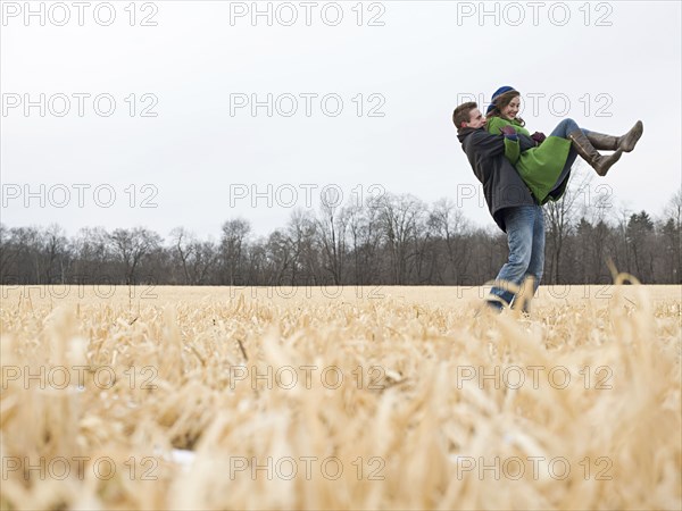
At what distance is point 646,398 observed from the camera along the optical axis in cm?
76

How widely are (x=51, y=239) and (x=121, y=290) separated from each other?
53.3 meters

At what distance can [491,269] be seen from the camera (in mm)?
56312

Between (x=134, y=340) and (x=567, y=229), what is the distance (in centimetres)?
5018

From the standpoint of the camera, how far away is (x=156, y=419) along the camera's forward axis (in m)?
0.99

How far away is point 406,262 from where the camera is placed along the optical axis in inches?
2304

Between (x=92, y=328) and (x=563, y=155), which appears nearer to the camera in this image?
(x=92, y=328)

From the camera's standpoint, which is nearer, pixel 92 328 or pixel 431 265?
pixel 92 328

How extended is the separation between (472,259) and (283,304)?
5495 cm

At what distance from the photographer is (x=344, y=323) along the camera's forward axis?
2344 mm

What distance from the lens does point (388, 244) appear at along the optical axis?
5931cm

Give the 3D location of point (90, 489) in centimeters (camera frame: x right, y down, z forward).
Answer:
(-28, 26, 60)

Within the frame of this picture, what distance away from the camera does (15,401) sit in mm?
894

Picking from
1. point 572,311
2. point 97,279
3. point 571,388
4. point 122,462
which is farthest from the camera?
point 97,279

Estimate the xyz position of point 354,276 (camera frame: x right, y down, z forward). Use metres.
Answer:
(1.40, 2.26, 57.62)

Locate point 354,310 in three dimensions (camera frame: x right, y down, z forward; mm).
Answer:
(85, 357, 3477)

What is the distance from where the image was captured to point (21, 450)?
2.66 feet

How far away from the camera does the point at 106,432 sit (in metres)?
0.85

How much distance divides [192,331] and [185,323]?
0.45m

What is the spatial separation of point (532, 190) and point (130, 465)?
159 inches

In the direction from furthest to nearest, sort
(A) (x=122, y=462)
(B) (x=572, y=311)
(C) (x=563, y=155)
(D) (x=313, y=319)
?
(C) (x=563, y=155) → (B) (x=572, y=311) → (D) (x=313, y=319) → (A) (x=122, y=462)

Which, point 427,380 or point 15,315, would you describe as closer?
point 427,380

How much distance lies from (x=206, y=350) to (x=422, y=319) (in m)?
1.20
